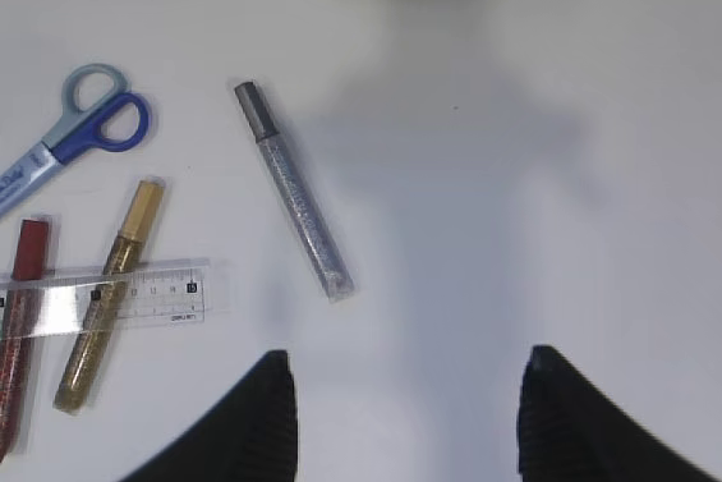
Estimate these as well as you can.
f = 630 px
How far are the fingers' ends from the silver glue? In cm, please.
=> About 23.5 centimetres.
